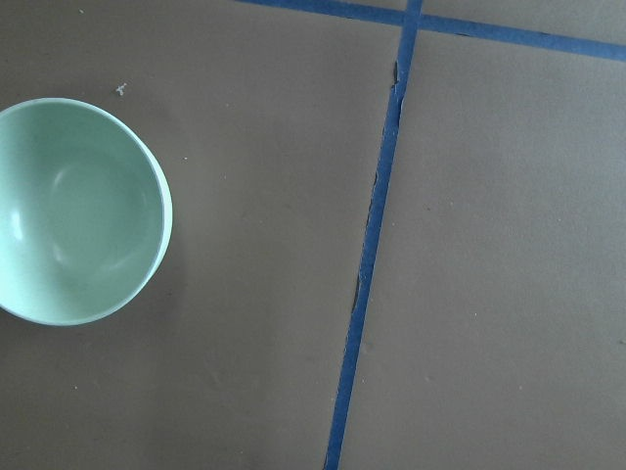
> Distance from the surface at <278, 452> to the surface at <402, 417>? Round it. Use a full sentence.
The surface at <278, 452> lies at a distance from the surface at <402, 417> of about 9 cm.
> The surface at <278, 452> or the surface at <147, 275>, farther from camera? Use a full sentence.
Of the two, the surface at <278, 452> and the surface at <147, 275>, the farther is the surface at <278, 452>.
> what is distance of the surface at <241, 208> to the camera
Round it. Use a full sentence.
In camera coordinates, the surface at <241, 208> has a depth of 32 cm.
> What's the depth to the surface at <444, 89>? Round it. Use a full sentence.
The surface at <444, 89> appears at a camera distance of 31 cm.
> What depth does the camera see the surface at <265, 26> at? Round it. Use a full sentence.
The image puts the surface at <265, 26> at a depth of 31 cm.
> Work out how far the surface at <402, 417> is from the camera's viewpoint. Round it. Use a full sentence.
The surface at <402, 417> appears at a camera distance of 32 cm.
